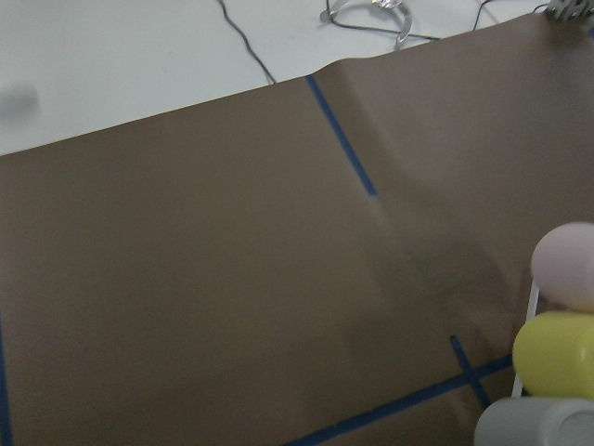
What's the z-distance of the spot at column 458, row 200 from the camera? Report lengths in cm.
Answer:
about 44.8 cm
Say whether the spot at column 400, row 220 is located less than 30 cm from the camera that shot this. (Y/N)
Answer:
N
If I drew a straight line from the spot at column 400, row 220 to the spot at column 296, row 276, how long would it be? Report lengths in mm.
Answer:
about 121 mm
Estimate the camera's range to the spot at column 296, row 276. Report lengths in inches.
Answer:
about 16.3 in
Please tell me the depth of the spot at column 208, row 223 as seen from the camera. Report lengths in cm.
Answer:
about 43.2 cm
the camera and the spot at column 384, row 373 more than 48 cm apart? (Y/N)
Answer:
N
